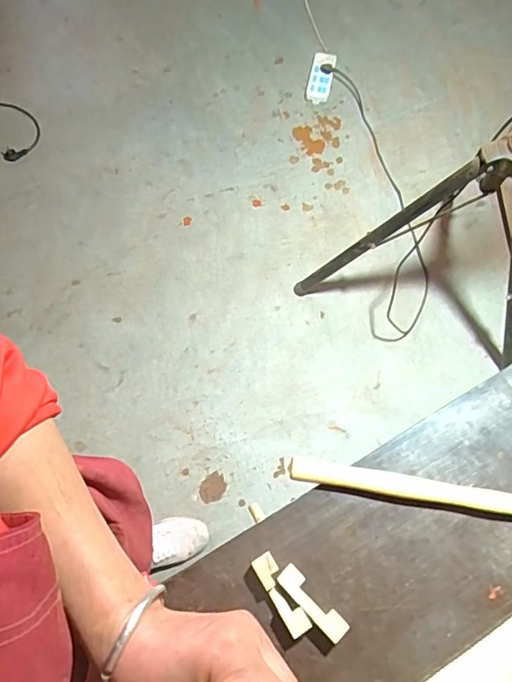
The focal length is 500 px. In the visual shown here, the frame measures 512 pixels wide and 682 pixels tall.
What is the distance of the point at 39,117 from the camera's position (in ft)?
5.11

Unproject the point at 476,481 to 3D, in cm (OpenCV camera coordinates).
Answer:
(24.4, 15.6, 55.1)

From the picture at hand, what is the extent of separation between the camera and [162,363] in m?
1.39

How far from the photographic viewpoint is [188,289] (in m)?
1.45

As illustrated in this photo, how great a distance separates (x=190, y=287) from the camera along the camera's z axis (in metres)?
1.45

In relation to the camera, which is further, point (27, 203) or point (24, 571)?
point (27, 203)

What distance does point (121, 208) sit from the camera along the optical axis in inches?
59.67

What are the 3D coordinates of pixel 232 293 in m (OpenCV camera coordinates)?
(-0.067, -0.137, 1.440)

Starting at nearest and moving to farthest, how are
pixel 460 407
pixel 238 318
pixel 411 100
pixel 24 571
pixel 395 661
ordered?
pixel 24 571 < pixel 395 661 < pixel 460 407 < pixel 238 318 < pixel 411 100

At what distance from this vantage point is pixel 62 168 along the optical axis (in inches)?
59.78

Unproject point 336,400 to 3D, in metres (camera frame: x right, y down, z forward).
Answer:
(0.220, 0.162, 1.350)

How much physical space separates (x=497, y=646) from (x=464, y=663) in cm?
3.8

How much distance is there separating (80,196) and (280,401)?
0.87 meters

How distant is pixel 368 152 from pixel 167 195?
65.7 centimetres

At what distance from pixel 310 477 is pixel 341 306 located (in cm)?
96.3

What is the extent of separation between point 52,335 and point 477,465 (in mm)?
1177

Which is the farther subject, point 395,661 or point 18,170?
point 18,170

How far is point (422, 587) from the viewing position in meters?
0.52

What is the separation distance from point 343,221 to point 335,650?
122.9cm

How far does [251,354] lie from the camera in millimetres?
1392

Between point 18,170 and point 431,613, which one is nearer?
point 431,613

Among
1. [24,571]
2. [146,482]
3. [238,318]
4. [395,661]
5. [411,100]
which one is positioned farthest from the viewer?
[411,100]

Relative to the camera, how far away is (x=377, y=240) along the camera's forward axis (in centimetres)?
119.1
